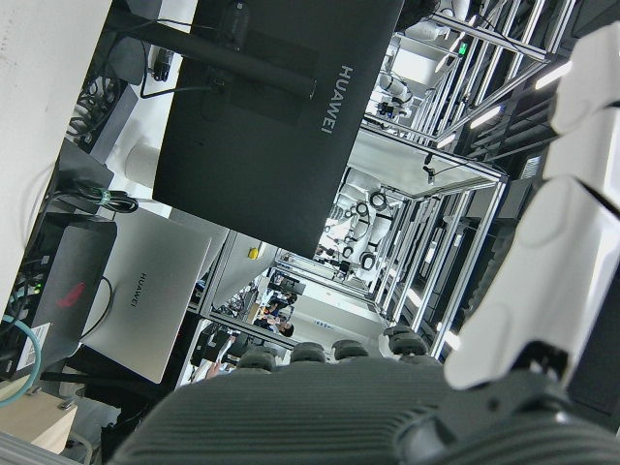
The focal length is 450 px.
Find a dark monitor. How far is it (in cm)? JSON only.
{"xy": [255, 154], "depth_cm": 75.1}
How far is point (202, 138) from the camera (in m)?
0.77
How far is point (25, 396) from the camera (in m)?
0.77
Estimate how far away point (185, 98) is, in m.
0.76
